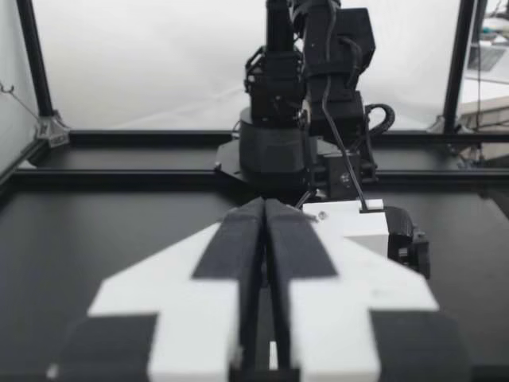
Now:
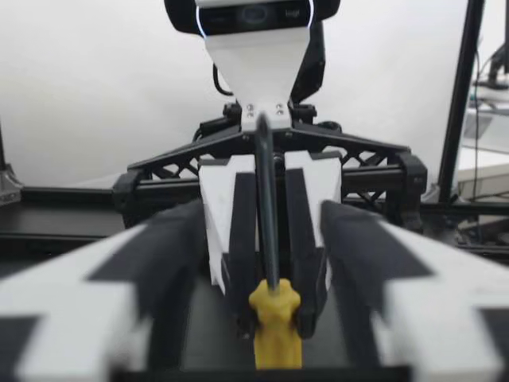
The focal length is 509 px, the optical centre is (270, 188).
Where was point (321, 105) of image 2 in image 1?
hidden
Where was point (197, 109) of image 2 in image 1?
[220, 53]
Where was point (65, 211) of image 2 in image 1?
[109, 150]
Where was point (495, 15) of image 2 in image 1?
out of view
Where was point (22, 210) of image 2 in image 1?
[72, 150]
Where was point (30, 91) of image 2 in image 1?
[70, 43]
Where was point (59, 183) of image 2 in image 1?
[100, 126]
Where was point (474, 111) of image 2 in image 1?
[488, 43]
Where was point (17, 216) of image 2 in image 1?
[68, 155]
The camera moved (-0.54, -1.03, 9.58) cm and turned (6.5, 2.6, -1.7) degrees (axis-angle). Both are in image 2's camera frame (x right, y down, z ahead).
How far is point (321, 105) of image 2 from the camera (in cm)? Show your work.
In image 1: hidden, so can't triangulate
Estimated depth ~ 86.1 cm
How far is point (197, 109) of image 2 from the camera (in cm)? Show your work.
In image 1: (220, 53)
Lens distortion: small
Without the rotation = (220, 53) rotated by (-6.5, -2.6, 1.7) degrees = (201, 111)
Disparity in x = 201 - 197 = 4 px, too small to triangulate
Estimated depth ~ 87.6 cm
